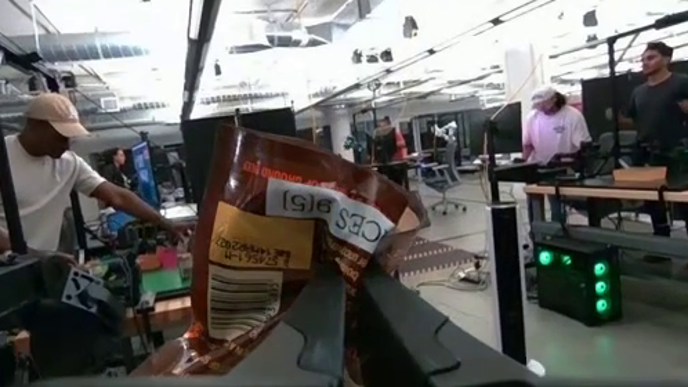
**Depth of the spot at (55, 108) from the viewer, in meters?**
Close to 1.672 m.

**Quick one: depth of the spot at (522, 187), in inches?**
It's 143.6 in away.

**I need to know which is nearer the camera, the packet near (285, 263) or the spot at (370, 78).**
The packet near (285, 263), it seems.

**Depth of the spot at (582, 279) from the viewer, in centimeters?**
Roughly 303.0 cm from the viewpoint.

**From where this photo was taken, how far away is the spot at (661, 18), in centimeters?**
Looks like 341.7 cm.

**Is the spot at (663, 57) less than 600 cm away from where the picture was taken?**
yes

